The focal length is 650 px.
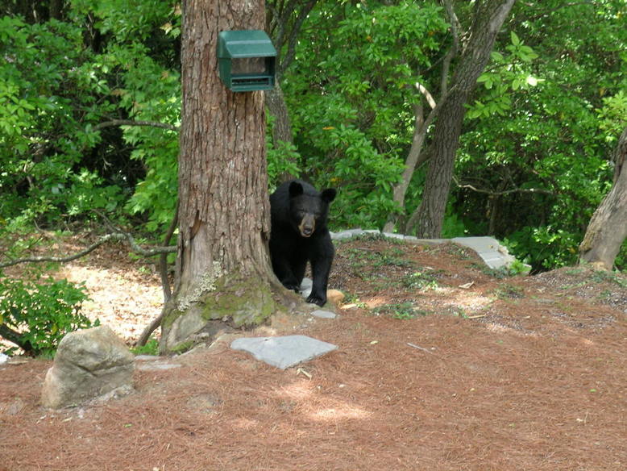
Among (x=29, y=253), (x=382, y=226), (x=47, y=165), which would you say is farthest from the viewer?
(x=382, y=226)

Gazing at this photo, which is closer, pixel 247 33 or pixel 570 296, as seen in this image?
pixel 247 33

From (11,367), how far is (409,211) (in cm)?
1248

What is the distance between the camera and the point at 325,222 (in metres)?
6.92

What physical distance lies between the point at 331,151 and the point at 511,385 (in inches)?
345

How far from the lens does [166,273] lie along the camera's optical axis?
8648 millimetres

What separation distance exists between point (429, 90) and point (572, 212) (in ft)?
13.6

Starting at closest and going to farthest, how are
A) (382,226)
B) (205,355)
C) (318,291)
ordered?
(205,355), (318,291), (382,226)

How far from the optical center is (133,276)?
39.7ft

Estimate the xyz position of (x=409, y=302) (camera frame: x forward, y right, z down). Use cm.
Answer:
(639, 95, 67)

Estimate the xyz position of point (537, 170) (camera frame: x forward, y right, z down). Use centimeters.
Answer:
(1415, 491, -142)

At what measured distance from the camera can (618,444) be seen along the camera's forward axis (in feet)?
12.8

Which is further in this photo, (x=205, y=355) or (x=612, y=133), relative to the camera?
(x=612, y=133)

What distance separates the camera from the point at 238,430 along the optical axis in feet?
12.7

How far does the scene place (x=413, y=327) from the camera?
225 inches

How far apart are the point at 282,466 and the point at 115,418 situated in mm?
1146

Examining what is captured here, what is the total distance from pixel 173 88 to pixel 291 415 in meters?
5.46

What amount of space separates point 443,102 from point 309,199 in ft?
21.4

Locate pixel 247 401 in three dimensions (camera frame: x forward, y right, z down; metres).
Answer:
(4.22, -0.44, 1.08)

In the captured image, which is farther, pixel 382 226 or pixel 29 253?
pixel 382 226

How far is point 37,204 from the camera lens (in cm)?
1037

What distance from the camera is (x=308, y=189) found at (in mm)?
6945

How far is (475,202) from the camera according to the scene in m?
17.9
